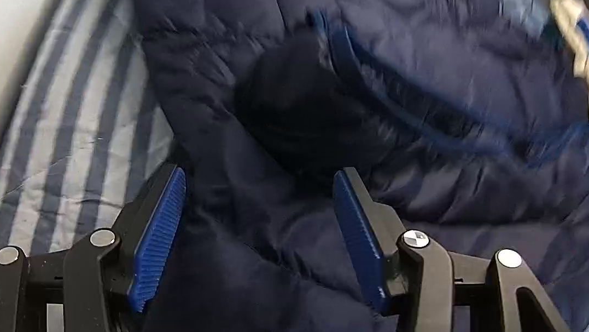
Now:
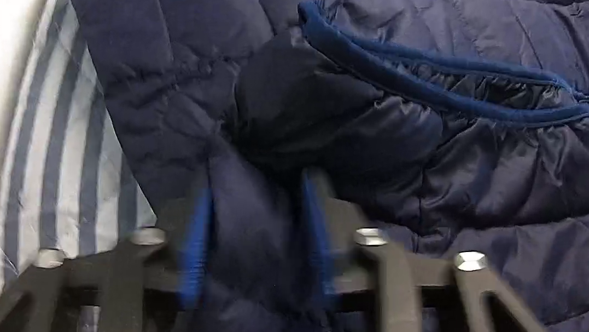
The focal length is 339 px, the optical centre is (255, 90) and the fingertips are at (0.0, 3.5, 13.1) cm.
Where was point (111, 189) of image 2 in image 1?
[129, 117]
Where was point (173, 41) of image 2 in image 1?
[207, 10]
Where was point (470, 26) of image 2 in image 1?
[430, 60]
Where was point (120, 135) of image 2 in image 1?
[153, 71]
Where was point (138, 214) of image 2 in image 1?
[152, 141]
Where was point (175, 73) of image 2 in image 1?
[207, 34]
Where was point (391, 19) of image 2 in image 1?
[373, 39]
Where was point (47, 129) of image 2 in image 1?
[77, 56]
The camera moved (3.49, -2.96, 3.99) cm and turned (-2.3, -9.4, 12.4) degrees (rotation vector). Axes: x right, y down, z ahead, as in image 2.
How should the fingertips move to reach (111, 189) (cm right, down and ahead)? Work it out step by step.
Match in image 1: (129, 117)
Lens distortion: too large to triangulate
Estimated depth ~ 14.7 cm
Right of the camera ~ -6.9 cm
Down from the camera ~ 4.8 cm
From the fingertips = (right, down, depth) - fingertips = (-6.9, 4.8, 14.7) - (0.0, 3.5, 13.1) = (-6.9, 1.3, 1.6) cm
Is that point where the fingertips would close? no
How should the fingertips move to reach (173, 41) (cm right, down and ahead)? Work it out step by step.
Match in image 1: (207, 10)
Lens distortion: small
With the camera's turn undone = (207, 10) rotated by (2.3, 9.4, -12.4) degrees = (245, 3)
Disparity in x = 245 - 173 = 72 px
Pixels from centre = 245 - 255 = -10 px
Depth = (focal length * move right - pixels from centre * move ahead) / disparity = (339 * 3.49 - (-10) * 3.99) / 72 = (1183.11 - (-39.9)) / 72 = 1223.01 / 72 = 17.0 cm
Right of the camera = (x - centre x) * depth / focal length = (173 - 255) * 17.0 / 339 = -4.1 cm
Down from the camera = (y - centre y) * depth / focal length = (41 - 90) * 17.0 / 339 = -2.5 cm
From the fingertips = (right, down, depth) - fingertips = (-4.1, -2.5, 17.0) - (0.0, 3.5, 13.1) = (-4.1, -6.0, 3.9) cm
Is that point where the fingertips would close? no
